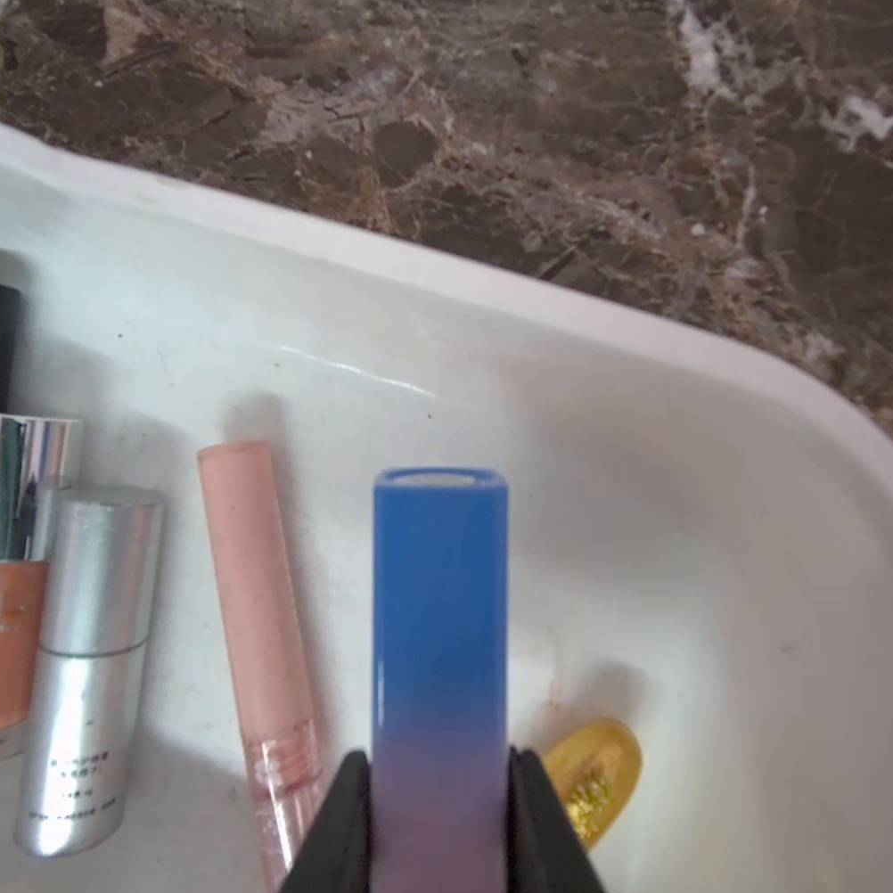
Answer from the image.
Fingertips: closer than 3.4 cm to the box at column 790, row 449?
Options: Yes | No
No
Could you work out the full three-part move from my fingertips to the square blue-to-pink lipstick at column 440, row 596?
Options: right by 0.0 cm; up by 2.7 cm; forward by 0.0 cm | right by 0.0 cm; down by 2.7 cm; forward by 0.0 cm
right by 0.0 cm; up by 2.7 cm; forward by 0.0 cm
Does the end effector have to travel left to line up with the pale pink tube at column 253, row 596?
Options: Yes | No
Yes
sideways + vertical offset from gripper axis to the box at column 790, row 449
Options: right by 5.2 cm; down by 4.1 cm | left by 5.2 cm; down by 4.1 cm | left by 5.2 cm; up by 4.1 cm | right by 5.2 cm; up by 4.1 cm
right by 5.2 cm; up by 4.1 cm
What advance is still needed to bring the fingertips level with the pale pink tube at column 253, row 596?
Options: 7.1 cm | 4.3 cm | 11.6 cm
4.3 cm
